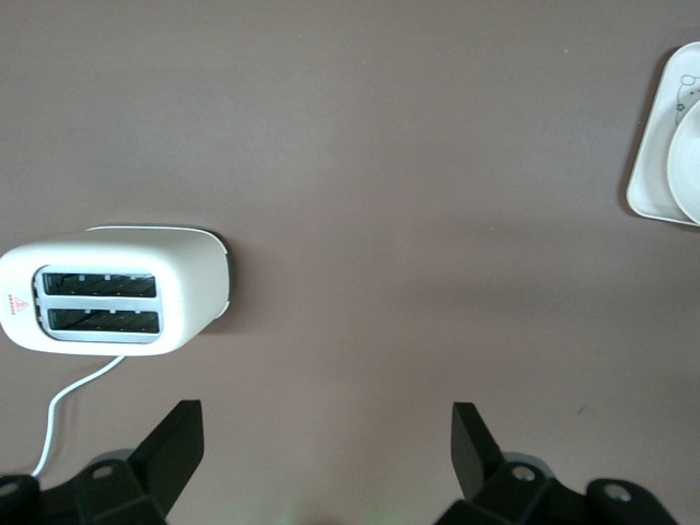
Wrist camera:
Is point <82, 48> nearer the camera than point <392, 509> is? Yes or no? yes
how far point <233, 233> from point <316, 404>
Use cm. Round it. ~29cm
closest to cam between point <385, 33> and point <316, 404>? point <385, 33>
What distance is point <433, 336> from the camera at in cm? Round it. ~63cm
Depth of point <233, 233> from the viewer in cm? Round it. ~61cm
